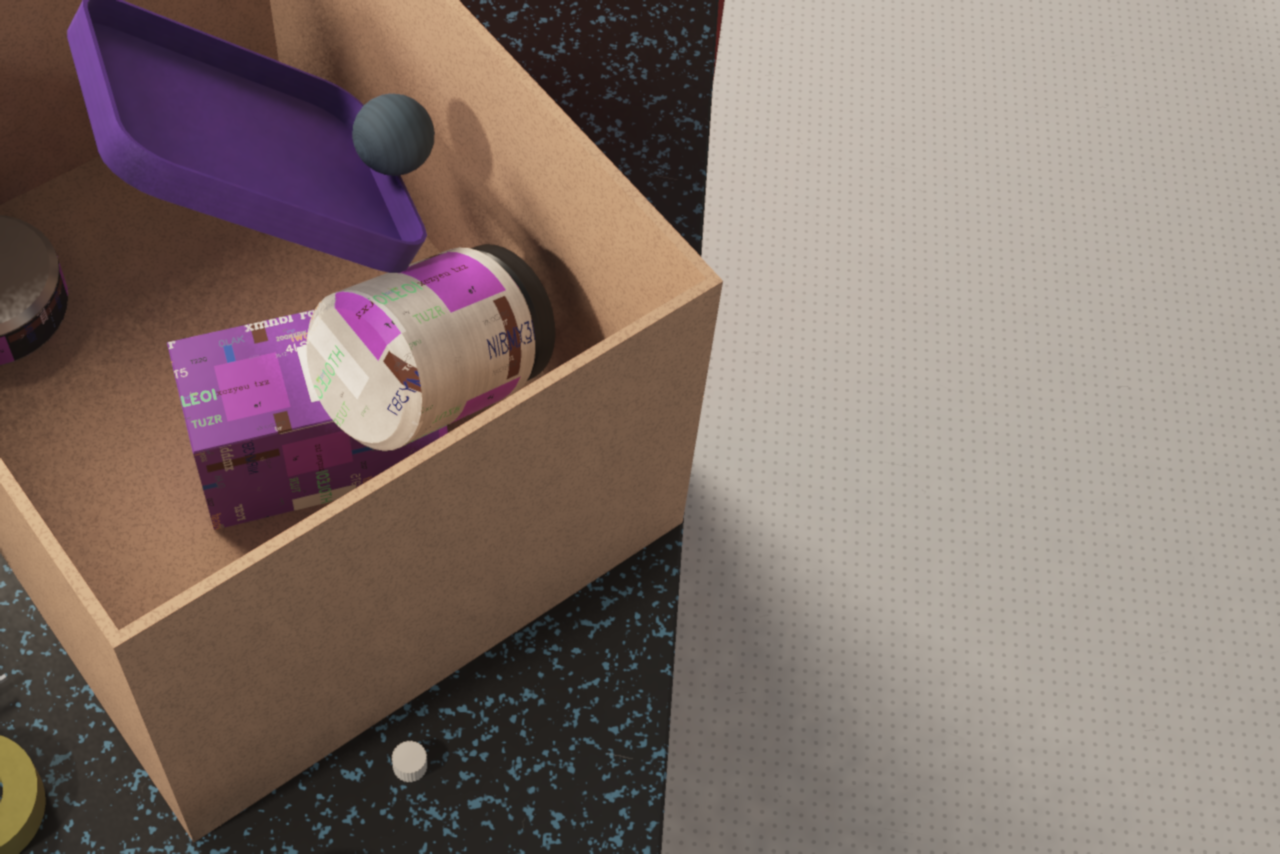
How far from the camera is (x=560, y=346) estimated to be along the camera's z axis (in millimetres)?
1013

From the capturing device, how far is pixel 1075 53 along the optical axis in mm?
2242

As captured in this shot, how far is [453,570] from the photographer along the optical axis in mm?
867

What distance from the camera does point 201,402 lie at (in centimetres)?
93.7

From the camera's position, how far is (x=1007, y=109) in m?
2.188

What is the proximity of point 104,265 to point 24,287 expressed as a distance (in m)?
0.063

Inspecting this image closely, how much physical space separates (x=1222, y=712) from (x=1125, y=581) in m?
0.157

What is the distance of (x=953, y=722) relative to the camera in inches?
70.05

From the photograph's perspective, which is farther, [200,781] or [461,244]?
[461,244]

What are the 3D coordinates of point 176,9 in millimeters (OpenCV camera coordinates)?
(-263, -237, 1068)

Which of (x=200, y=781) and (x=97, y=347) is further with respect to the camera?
(x=97, y=347)

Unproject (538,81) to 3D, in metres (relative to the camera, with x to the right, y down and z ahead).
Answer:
(-0.063, -0.215, 1.171)

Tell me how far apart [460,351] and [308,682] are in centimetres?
16.6

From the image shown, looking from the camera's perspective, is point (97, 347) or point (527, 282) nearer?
point (527, 282)

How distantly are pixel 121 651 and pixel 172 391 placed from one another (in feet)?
1.089

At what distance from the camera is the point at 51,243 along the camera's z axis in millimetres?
1080

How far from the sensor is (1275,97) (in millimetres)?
2224
